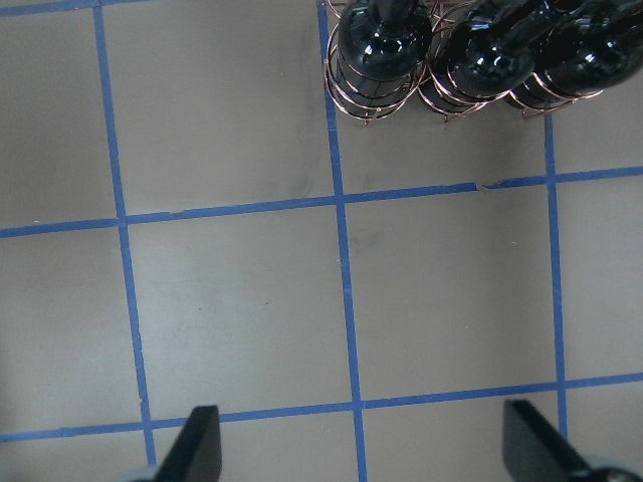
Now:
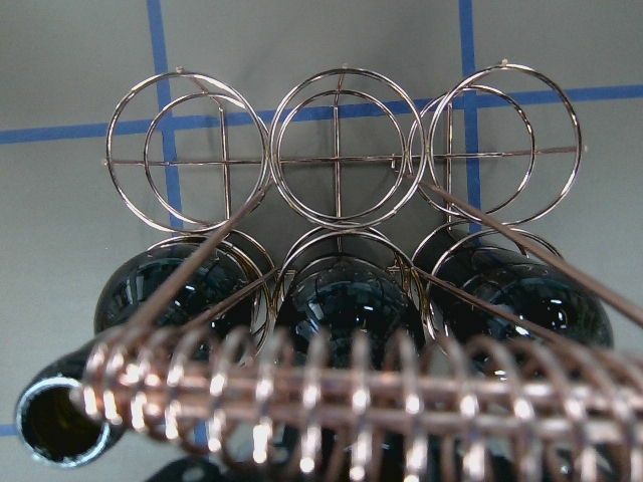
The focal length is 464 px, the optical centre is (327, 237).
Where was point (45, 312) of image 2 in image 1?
[228, 121]
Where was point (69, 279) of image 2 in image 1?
[246, 95]
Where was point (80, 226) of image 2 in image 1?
[255, 55]
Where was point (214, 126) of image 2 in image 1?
out of view
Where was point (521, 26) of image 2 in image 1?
out of view
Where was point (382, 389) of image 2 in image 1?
moved
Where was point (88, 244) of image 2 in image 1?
[261, 68]
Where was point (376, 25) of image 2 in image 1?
out of view
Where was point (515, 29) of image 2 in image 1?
out of view
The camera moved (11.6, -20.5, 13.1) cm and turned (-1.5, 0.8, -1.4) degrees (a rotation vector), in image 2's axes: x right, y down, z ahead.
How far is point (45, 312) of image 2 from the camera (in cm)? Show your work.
Match in image 1: (228, 121)
Lens distortion: small
Without the rotation = (228, 121) rotated by (1.5, -0.8, 1.4) degrees = (224, 105)
Disparity in y = 105 - 312 = -207 px
Pixels from centre = 105 - 237 = -132 px
Depth = (focal length * move down - pixels from centre * move ahead) / disparity = (464 * (-20.5) - (-132) * 13.1) / (-207) = (-9512 - (-1729.2)) / (-207) = -7782.8 / (-207) = 37.6 cm
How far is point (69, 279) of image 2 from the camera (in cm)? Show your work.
Match in image 1: (246, 95)
Lens distortion: small
Without the rotation = (246, 95) rotated by (1.5, -0.8, 1.4) degrees = (242, 79)
Disparity in y = 79 - 279 = -200 px
Pixels from centre = 79 - 237 = -158 px
Depth = (focal length * move down - pixels from centre * move ahead) / disparity = (464 * (-20.5) - (-158) * 13.1) / (-200) = (-9512 - (-2069.8)) / (-200) = -7442.2 / (-200) = 37.2 cm
